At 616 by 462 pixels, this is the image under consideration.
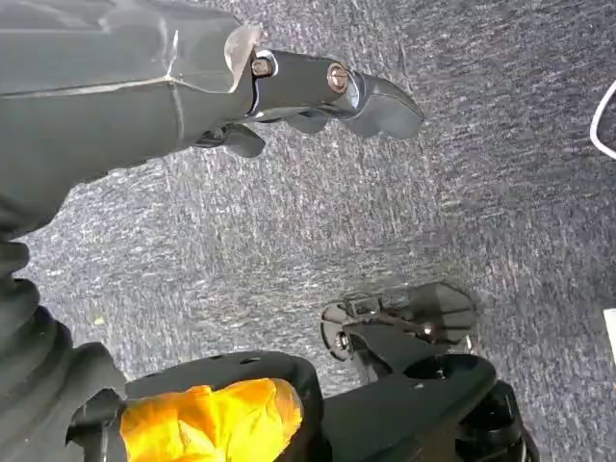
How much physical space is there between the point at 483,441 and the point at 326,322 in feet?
1.29

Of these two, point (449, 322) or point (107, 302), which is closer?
point (449, 322)

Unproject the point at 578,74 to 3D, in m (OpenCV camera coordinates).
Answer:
(0.302, -0.175, 0.451)

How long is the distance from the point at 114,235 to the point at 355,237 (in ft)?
1.48

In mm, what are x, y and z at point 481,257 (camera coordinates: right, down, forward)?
(215, 33, 504)

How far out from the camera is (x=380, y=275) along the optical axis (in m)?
0.56

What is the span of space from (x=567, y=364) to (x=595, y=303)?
0.258 feet

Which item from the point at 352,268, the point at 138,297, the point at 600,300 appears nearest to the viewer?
the point at 600,300

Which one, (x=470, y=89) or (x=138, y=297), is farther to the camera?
(x=138, y=297)

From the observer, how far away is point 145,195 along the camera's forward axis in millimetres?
710

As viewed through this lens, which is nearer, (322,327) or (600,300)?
(600,300)

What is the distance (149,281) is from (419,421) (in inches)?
25.36

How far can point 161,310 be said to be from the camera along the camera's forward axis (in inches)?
28.23

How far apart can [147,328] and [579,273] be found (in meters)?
0.67

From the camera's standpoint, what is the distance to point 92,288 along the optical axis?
2.557ft

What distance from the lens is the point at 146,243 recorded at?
71.7 centimetres

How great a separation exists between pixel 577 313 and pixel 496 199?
159mm

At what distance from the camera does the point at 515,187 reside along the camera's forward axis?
48.4 centimetres

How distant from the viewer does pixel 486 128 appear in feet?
1.62

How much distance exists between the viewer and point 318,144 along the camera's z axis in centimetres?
58.1

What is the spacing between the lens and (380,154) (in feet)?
1.80

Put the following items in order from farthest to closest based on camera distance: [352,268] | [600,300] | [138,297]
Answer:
[138,297] > [352,268] > [600,300]

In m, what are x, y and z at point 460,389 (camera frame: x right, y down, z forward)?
(0.072, 0.075, 0.192)
